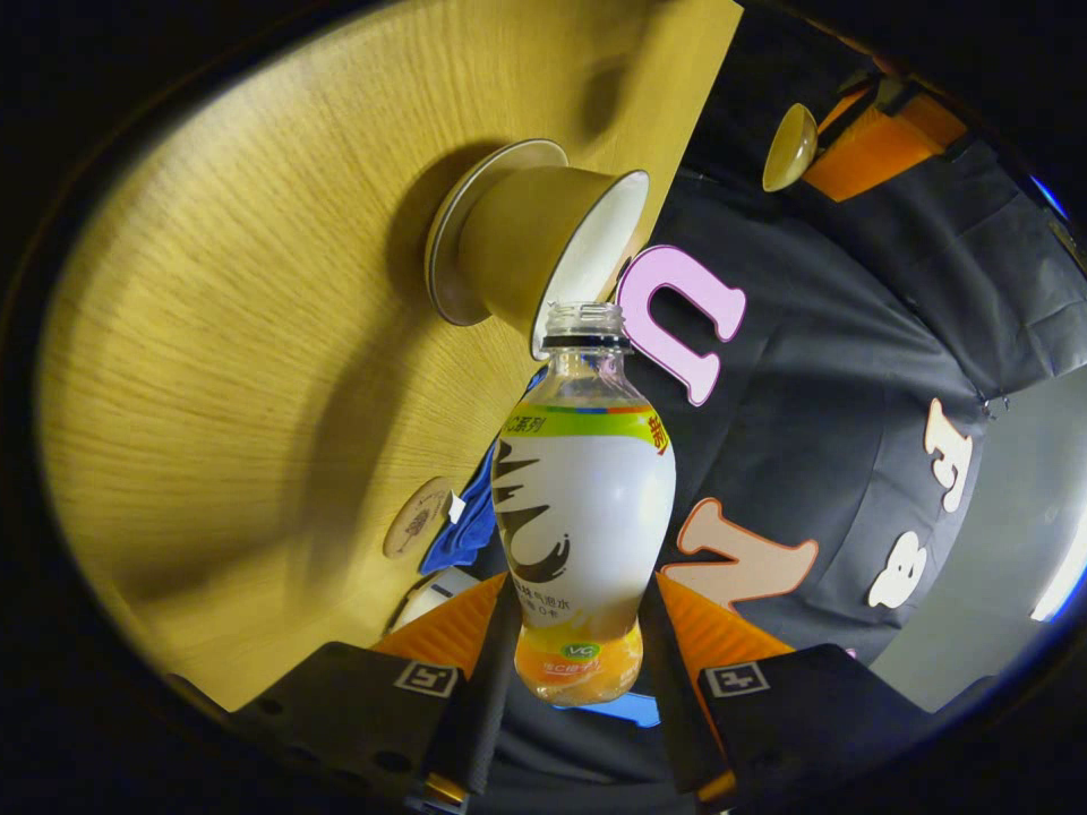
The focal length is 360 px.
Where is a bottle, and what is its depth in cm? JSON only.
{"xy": [585, 454], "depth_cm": 9.7}
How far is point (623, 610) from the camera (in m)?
0.109
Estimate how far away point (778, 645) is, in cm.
7.4
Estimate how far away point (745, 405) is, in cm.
68.1
